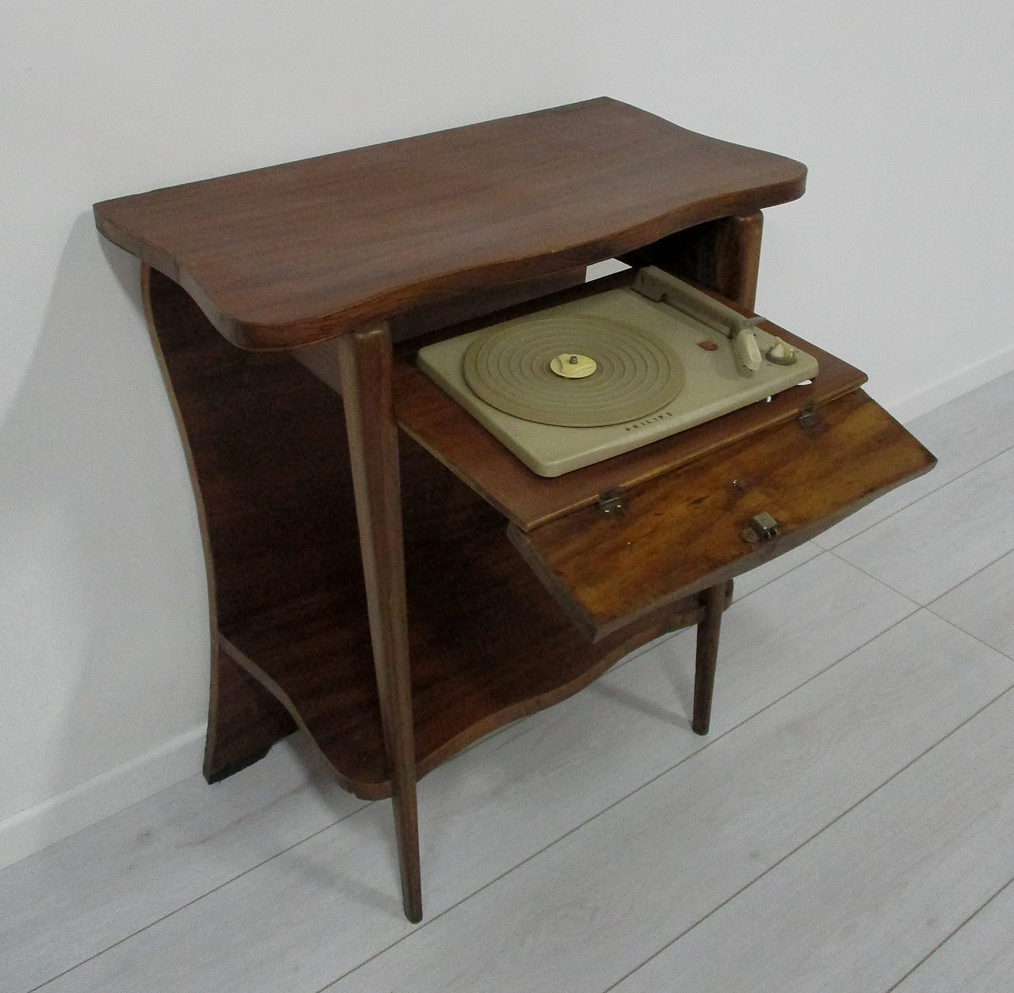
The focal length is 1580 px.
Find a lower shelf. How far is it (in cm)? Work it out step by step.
Location: (450, 652)
Opposite edges: (268, 685), (730, 587)
Apparent size = √((730 - 268)² + (685 - 587)²) = 472 px
True size ≈ 48.5 cm
Distance = focal length · true size / apparent size = 1580 · 48.5 / 472 = 162.4 cm
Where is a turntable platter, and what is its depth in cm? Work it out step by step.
Location: (573, 399)
Opposite edges: (463, 365), (683, 377)
Apparent size = √((683 - 463)² + (377 - 365)²) = 220 px
True size ≈ 19.2 cm
Distance = focal length · true size / apparent size = 1580 · 19.2 / 220 = 137.9 cm
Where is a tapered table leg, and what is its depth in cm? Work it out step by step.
Location: (383, 572)
Opposite edges: (362, 333), (415, 921)
Apparent size = √((415 - 362)² + (921 - 333)²) = 590 px
True size ≈ 50.9 cm
Distance = focal length · true size / apparent size = 1580 · 50.9 / 590 = 136.3 cm
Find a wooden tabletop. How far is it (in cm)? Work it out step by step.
Location: (434, 214)
Opposite edges: (109, 239), (799, 163)
Apparent size = √((799 - 109)² + (239 - 163)²) = 694 px
True size ≈ 60.8 cm
Distance = focal length · true size / apparent size = 1580 · 60.8 / 694 = 138.4 cm
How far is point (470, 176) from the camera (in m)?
1.461
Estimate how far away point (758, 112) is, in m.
1.896
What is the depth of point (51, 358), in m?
1.467
